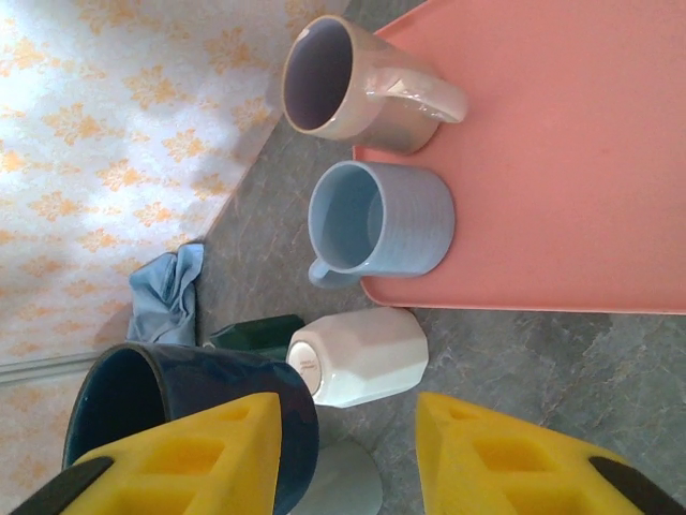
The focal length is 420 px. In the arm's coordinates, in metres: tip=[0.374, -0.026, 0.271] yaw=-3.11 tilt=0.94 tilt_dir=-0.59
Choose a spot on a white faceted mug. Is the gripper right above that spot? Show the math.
White faceted mug: pixel (364, 356)
Spot straight below the gripper: (647, 317)
Error right in the picture ≈ -0.171 m
Error up in the picture ≈ -0.038 m
Picture right, in the arm's axes = (cos(yaw), sin(yaw)) = (cos(-3.11), sin(-3.11)) = (-1.000, -0.032)
Picture up, in the arm's axes = (-sin(yaw), cos(yaw)) = (0.032, -1.000)
Move = error right × picture right + error up × picture up = -0.171 × (-1.000, -0.032) + (-0.038) × (0.032, -1.000) = (0.170, 0.043) m
Target = tip + move = (0.374, -0.026) + (0.170, 0.043) = (0.544, 0.017) m
Distance to move = √(0.170² + 0.043²) = 0.175 m
Lined up (within 0.02 m)? 0.175 ≥ 0.02, so no
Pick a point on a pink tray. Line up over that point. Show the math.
Pink tray: pixel (557, 161)
Spot straight below the gripper: (647, 317)
Error right in the picture ≈ -0.050 m
Error up in the picture ≈ 0.109 m
Picture right, in the arm's axes = (cos(yaw), sin(yaw)) = (cos(-3.11), sin(-3.11)) = (-1.000, -0.032)
Picture up, in the arm's axes = (-sin(yaw), cos(yaw)) = (0.032, -1.000)
Move = error right × picture right + error up × picture up = -0.050 × (-1.000, -0.032) + 0.109 × (0.032, -1.000) = (0.053, -0.107) m
Target = tip + move = (0.374, -0.026) + (0.053, -0.107) = (0.427, -0.133) m
Distance to move = √(0.053² + (-0.107)²) = 0.119 m
Lined up before moving (within 0.02 m)? 0.119 ≥ 0.02, so no
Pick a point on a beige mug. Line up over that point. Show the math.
Beige mug: pixel (354, 81)
Spot straight below the gripper: (647, 317)
Error right in the picture ≈ -0.136 m
Error up in the picture ≈ 0.160 m
Picture right, in the arm's axes = (cos(yaw), sin(yaw)) = (cos(-3.11), sin(-3.11)) = (-1.000, -0.032)
Picture up, in the arm's axes = (-sin(yaw), cos(yaw)) = (0.032, -1.000)
Move = error right × picture right + error up × picture up = -0.136 × (-1.000, -0.032) + 0.160 × (0.032, -1.000) = (0.141, -0.156) m
Target = tip + move = (0.374, -0.026) + (0.141, -0.156) = (0.515, -0.182) m
Distance to move = √(0.141² + (-0.156)²) = 0.210 m
Lined up before moving (within 0.02 m)? 0.210 ≥ 0.02, so no
